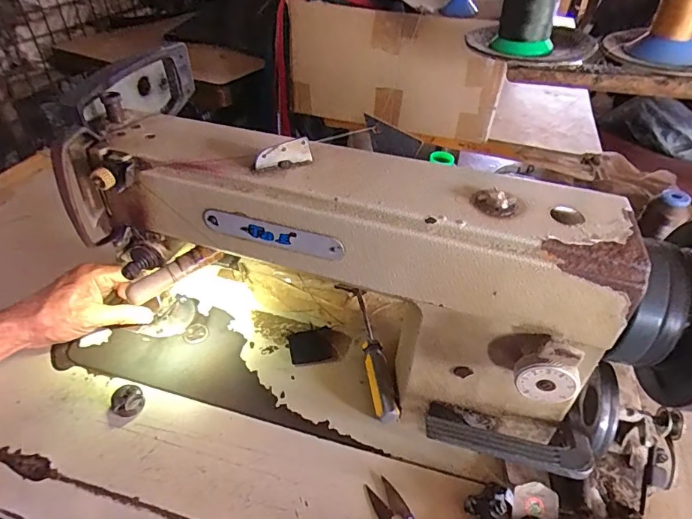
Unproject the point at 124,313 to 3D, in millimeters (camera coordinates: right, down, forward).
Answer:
(-229, 56, 470)

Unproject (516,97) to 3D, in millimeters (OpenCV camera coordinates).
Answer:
(400, -381, 1049)

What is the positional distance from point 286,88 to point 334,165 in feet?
2.195

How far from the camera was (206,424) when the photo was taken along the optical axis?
407 mm

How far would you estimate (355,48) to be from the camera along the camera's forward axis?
2.590 ft

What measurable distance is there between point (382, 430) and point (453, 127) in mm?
616

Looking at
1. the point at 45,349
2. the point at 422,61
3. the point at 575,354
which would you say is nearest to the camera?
the point at 575,354

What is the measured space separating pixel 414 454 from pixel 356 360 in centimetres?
10.8

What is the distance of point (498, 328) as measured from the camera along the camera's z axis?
317mm

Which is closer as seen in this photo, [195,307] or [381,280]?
[381,280]

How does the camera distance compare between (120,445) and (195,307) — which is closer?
(120,445)

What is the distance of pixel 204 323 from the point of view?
0.500m

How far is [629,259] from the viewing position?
266 millimetres

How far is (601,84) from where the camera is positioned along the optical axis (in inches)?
18.19

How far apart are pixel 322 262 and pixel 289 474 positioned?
18.6 cm

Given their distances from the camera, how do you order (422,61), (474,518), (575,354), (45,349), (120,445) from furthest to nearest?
(422,61)
(45,349)
(120,445)
(474,518)
(575,354)

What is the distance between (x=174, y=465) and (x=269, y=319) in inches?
6.86

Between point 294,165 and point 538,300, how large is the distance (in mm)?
192

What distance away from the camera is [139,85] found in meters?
0.431

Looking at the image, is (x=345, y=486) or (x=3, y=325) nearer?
(x=345, y=486)

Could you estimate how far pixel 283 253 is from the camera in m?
0.335

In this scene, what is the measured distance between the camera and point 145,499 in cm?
35.6

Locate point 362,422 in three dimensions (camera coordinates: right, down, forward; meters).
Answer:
(0.016, 0.150, 0.413)
